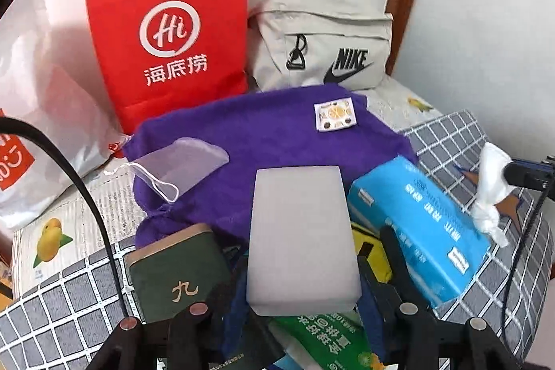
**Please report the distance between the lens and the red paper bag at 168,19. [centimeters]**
21.9 cm

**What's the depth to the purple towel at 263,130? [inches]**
13.5 in

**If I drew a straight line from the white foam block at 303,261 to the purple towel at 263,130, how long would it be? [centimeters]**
27.6 cm

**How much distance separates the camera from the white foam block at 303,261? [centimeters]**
10.6 cm

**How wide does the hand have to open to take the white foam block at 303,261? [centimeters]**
4.9 cm

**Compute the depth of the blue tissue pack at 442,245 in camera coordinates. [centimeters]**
20.1 cm

